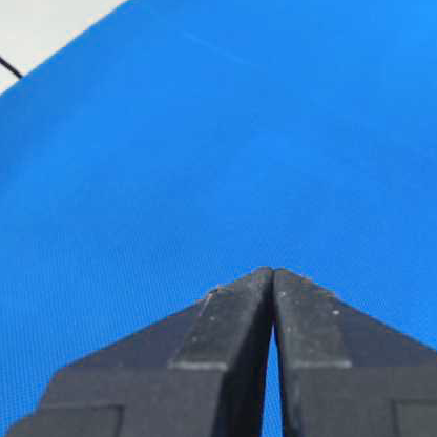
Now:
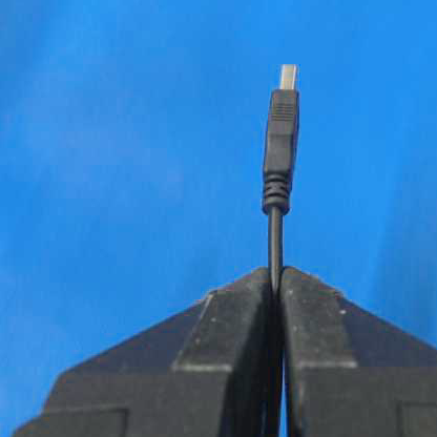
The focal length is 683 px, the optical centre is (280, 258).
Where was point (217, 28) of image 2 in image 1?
[182, 191]
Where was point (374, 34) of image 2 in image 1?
[320, 233]
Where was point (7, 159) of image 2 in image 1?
out of view
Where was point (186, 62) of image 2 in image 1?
[145, 212]
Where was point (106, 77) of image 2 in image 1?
[67, 205]
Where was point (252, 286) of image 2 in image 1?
on the gripper
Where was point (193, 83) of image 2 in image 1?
[147, 233]
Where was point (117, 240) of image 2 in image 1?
[29, 361]
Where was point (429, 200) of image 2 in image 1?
hidden
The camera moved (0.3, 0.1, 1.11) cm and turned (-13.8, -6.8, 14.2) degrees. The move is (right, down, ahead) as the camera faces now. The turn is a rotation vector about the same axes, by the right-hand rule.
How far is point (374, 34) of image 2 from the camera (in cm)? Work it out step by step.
In image 1: (320, 233)
Lens distortion: small
Corrected for the turn = (320, 233) rotated by (13.8, 6.8, -14.2) degrees = (376, 43)
Parallax in y = 43 - 34 = 9 px, too small to triangulate
Depth ≈ 28.9 cm
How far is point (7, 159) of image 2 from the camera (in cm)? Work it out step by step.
In image 1: out of view, so can't triangulate
Depth ≈ 26.6 cm
